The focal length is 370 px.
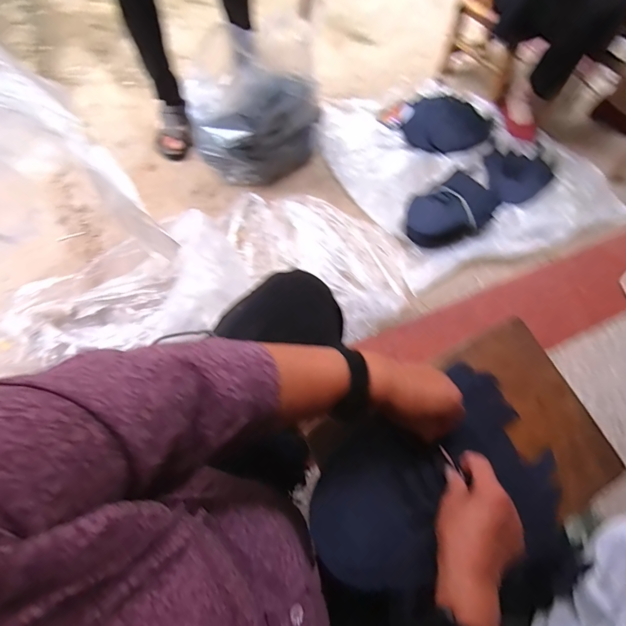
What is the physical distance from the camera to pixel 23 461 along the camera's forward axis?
161mm

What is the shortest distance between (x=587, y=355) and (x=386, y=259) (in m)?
0.573

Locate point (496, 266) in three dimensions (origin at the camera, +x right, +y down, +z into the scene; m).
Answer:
(0.518, -0.132, 1.031)

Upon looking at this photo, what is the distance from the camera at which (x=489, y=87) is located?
1.339 m

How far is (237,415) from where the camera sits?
0.277m

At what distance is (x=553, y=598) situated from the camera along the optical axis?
683 mm

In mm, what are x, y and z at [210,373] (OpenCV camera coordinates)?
(-75, 44, 268)

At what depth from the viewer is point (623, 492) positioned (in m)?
0.824

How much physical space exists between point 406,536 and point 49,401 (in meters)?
0.344

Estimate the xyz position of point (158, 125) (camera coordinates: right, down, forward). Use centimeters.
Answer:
(-50.6, -61.6, 119.8)

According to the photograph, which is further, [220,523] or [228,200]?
[228,200]

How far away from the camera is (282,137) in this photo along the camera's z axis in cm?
106.3

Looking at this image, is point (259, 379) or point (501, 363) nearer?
point (259, 379)

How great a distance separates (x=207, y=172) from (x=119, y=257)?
39.1 centimetres

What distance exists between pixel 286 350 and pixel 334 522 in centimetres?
19.9

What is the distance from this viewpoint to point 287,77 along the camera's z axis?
975 millimetres

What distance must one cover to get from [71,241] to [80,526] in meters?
1.125

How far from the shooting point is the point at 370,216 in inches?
44.19

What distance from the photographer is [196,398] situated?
0.865 feet

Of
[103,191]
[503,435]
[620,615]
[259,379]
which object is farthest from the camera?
[620,615]

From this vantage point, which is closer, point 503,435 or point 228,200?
point 503,435

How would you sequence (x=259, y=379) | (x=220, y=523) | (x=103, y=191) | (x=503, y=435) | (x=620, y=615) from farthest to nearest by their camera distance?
(x=620, y=615) > (x=503, y=435) > (x=103, y=191) > (x=220, y=523) > (x=259, y=379)

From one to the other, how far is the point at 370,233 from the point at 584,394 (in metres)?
0.682
